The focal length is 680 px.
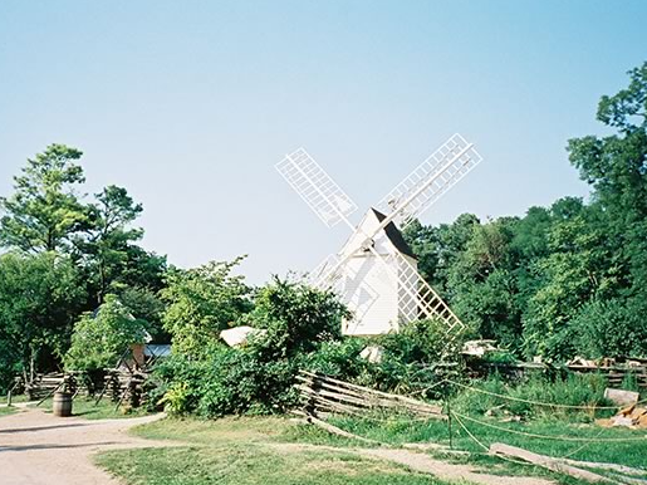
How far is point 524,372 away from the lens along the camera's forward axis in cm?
2029

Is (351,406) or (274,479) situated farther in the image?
(351,406)

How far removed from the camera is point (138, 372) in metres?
22.8

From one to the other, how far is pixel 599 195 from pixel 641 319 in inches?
432

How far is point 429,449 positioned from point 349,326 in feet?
72.1

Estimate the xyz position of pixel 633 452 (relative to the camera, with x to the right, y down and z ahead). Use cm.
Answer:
(513, 348, 1141)

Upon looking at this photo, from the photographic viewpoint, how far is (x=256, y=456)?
11316 millimetres

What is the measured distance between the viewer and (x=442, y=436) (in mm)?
13310

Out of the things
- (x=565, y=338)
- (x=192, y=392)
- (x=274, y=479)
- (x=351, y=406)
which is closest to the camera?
(x=274, y=479)

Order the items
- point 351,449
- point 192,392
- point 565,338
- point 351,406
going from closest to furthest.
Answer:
point 351,449 → point 351,406 → point 192,392 → point 565,338

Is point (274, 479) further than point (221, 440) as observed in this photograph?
No

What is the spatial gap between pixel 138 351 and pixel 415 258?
16240 mm

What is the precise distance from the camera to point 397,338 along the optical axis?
22032 millimetres

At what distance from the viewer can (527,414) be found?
637 inches

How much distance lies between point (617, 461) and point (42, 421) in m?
17.1

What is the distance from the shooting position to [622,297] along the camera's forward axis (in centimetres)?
3376

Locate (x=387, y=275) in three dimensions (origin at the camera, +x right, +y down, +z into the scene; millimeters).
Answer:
(3192, 1664, 34134)

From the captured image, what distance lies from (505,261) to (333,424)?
39142 millimetres

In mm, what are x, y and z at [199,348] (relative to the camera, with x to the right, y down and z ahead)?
(-4595, 3923, 25034)

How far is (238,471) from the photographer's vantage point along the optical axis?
10.2m

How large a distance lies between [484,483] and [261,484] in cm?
302

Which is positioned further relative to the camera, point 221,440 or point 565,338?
point 565,338

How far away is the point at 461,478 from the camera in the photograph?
9.54m
